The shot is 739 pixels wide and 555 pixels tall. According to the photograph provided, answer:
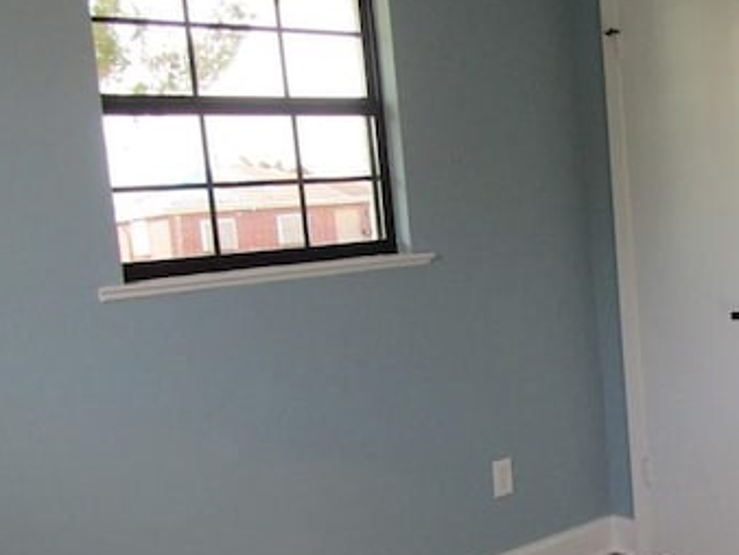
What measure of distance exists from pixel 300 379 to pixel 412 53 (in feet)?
3.59

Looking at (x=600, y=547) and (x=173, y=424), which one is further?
(x=600, y=547)

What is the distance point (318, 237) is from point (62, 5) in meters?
0.95

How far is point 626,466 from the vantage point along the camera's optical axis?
3.60m

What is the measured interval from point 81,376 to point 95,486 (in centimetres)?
29

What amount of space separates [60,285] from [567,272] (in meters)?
1.78

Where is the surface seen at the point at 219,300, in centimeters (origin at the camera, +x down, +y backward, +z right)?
(7, -285, -41)

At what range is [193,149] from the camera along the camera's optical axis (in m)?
2.91

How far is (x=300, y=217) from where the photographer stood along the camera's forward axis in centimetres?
309

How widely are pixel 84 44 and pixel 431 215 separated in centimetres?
115

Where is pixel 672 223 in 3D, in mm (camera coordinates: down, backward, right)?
(-185, -3309, 1030)

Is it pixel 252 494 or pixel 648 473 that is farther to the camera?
pixel 648 473

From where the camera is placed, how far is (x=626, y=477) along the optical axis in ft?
11.8

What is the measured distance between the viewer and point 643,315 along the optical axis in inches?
136

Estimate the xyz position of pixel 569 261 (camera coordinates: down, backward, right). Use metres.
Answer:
(-0.06, -3.60, 0.73)

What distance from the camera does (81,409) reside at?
265 centimetres

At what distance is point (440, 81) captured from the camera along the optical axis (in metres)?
3.28

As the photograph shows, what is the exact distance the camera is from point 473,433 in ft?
11.0

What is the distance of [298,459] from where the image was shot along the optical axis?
2.99 metres

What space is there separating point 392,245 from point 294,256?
1.22ft
